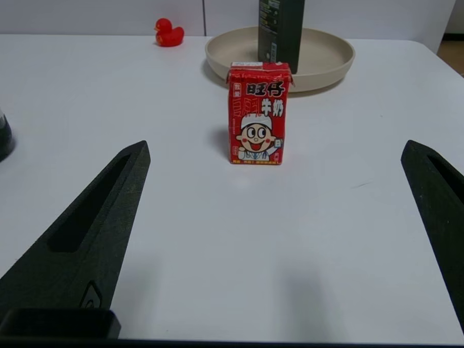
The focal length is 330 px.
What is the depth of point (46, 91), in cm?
43.6
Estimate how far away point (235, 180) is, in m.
0.301
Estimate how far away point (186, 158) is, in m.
0.325
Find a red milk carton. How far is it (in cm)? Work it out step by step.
Pixel: (257, 113)
Endpoints: (257, 164), (259, 62)
Size in the image = sqrt((259 - 257)**2 + (164 - 62)**2) = 102 px
Actual size ~ 9.2 cm
Depth = focal length * actual size / size in the image = 330 * 9.2 / 102 = 29.8 cm
